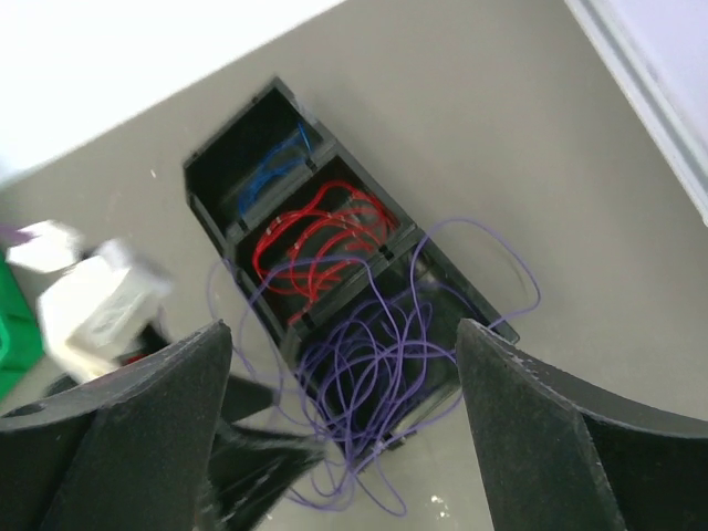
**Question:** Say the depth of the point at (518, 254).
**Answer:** roughly 40.8cm

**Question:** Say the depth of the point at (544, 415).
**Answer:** roughly 8.3cm

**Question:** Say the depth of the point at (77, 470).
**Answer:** roughly 6.5cm

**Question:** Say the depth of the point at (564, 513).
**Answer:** roughly 7.6cm

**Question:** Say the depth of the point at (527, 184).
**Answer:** roughly 42.2cm

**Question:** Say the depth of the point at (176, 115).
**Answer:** roughly 61.6cm

